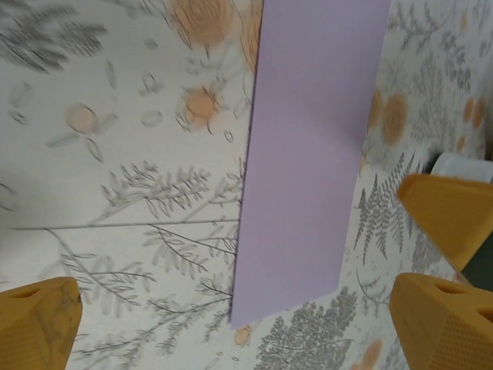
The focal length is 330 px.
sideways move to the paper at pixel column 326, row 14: right: 0.051 m
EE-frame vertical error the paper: up: 0.071 m
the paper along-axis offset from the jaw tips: 0.131 m
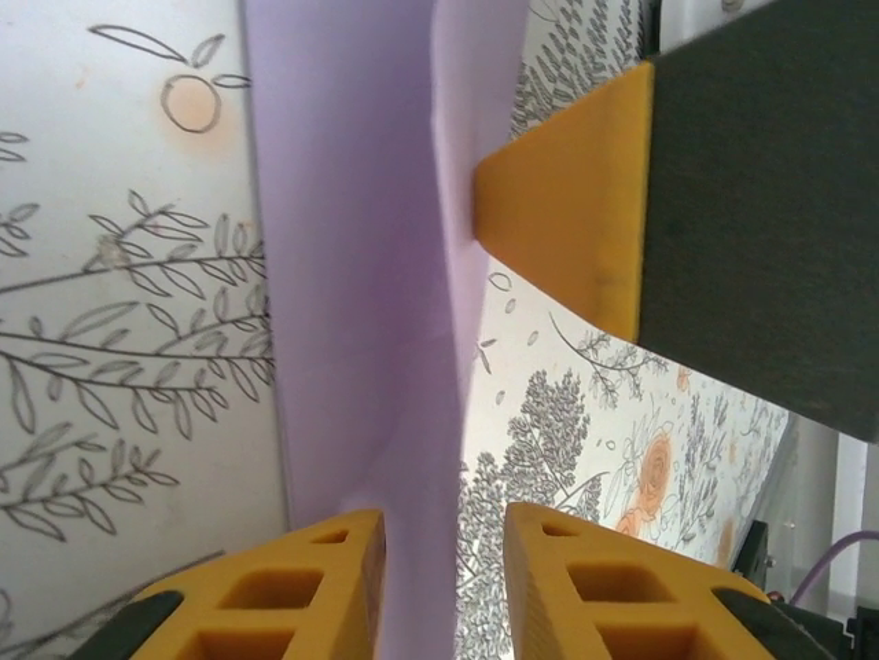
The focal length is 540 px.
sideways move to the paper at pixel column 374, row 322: left: 0.014 m
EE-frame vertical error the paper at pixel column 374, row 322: up: 0.027 m
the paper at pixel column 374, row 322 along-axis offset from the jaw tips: 0.027 m
